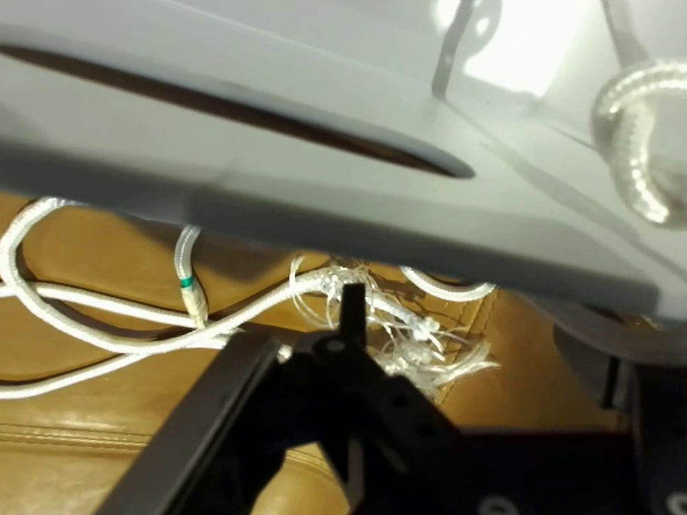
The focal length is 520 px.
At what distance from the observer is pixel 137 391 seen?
288mm

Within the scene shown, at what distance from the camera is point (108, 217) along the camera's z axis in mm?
238

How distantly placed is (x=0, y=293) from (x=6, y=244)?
0.088ft

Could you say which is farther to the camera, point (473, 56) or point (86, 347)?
point (86, 347)

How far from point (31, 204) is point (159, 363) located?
10.0cm

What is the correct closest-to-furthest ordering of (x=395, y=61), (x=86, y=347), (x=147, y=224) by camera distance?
(x=395, y=61) → (x=147, y=224) → (x=86, y=347)

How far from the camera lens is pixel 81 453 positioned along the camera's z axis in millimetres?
302

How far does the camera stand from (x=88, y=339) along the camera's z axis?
0.26m

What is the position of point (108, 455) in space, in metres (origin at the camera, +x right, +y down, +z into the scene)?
(-0.133, 0.112, 0.306)

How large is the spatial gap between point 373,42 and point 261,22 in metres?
0.04

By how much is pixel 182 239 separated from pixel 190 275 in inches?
0.75

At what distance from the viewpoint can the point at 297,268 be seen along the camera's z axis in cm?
26.4

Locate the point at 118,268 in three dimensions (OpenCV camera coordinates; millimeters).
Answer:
(-104, 5, 251)

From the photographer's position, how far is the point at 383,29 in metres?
0.21

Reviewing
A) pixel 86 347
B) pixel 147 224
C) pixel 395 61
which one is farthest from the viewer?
pixel 86 347

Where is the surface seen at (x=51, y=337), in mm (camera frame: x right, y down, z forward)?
(-142, 39, 264)

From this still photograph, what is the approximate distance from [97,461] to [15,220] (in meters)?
0.15

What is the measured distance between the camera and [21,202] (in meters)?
0.23

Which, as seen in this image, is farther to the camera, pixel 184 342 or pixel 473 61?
pixel 184 342

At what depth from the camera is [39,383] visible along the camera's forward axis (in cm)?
27.4

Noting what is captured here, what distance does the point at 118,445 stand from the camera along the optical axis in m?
0.30

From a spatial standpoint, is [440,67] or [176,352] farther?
[176,352]

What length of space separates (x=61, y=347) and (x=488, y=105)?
0.23 meters
